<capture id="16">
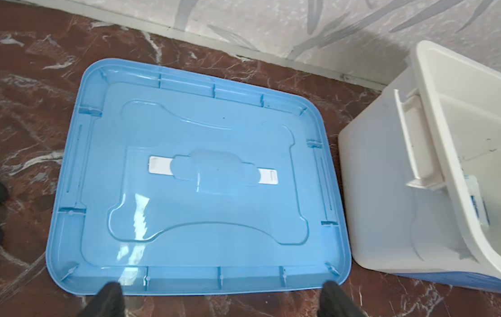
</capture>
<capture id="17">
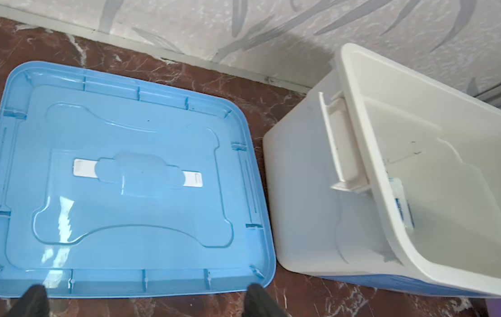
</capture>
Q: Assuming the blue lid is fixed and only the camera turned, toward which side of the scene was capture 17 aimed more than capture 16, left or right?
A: right
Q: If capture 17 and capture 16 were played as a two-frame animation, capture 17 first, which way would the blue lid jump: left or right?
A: right
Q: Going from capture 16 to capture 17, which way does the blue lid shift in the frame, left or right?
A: left
